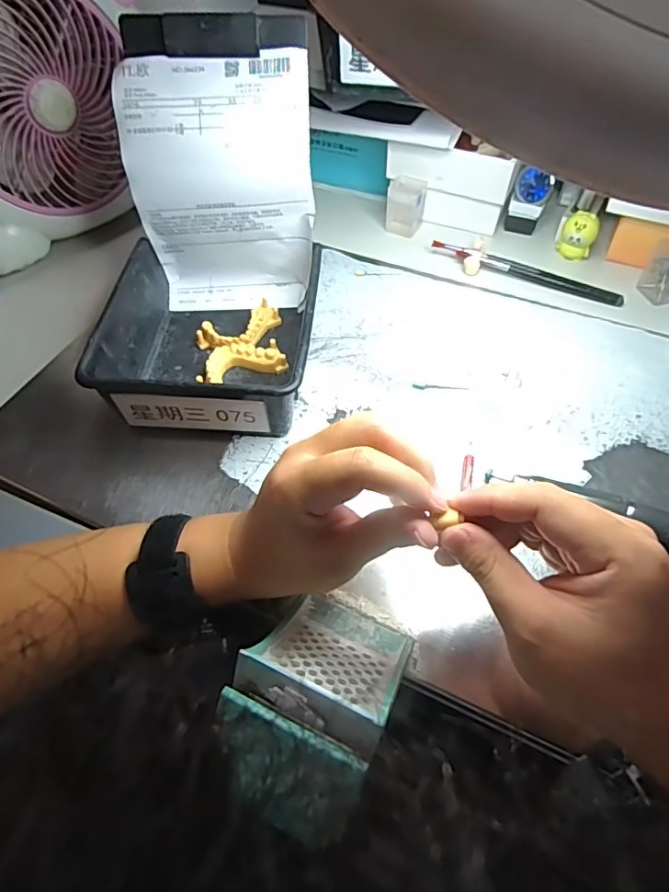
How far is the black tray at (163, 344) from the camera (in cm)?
42.9
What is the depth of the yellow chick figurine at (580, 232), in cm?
52.4
